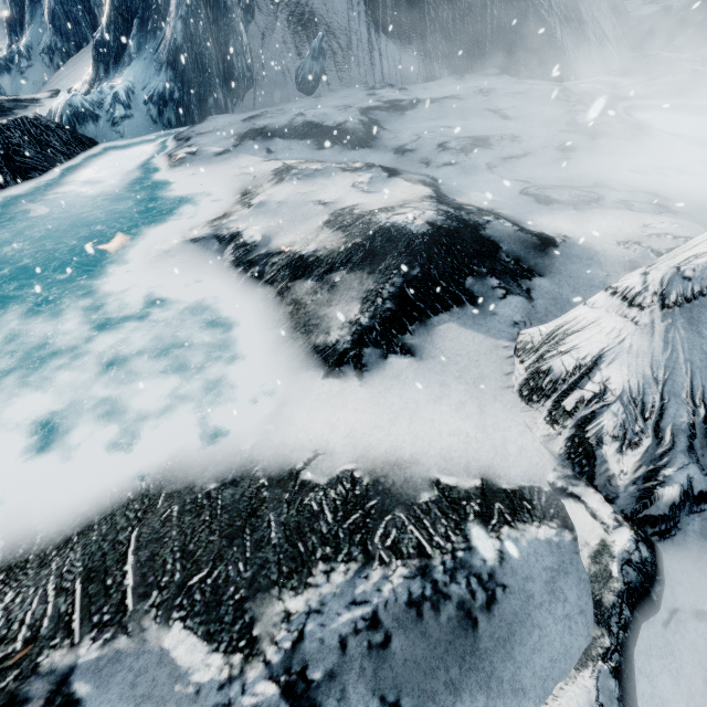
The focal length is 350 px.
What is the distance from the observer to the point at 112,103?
13828 mm

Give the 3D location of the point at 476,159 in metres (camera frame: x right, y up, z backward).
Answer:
(3.17, 4.99, -9.10)

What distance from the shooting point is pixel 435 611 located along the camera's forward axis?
8.10ft

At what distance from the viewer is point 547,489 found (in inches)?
126

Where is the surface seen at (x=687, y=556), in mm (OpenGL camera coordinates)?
(2670, -1620, -2824)

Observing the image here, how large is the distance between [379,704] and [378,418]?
7.42 ft

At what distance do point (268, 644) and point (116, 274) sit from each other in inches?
269

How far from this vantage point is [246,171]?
998cm

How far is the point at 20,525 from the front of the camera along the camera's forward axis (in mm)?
3420

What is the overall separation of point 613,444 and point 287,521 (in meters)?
2.89

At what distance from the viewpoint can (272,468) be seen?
3518 mm

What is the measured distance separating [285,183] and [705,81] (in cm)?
1739

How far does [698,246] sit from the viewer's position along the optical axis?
4.81m

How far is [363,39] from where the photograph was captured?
52.4 ft

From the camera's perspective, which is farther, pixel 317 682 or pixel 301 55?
pixel 301 55

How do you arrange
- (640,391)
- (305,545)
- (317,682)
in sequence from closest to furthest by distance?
1. (317,682)
2. (305,545)
3. (640,391)

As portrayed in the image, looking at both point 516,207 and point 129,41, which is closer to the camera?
point 516,207

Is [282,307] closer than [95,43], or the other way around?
[282,307]

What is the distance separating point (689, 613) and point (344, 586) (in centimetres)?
254

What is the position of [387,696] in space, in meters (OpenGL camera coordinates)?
(0.21, -2.10, -2.16)

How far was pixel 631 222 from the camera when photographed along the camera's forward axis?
6285mm

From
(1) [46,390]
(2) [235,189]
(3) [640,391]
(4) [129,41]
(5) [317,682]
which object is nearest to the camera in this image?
(5) [317,682]

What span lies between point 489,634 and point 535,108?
1511cm
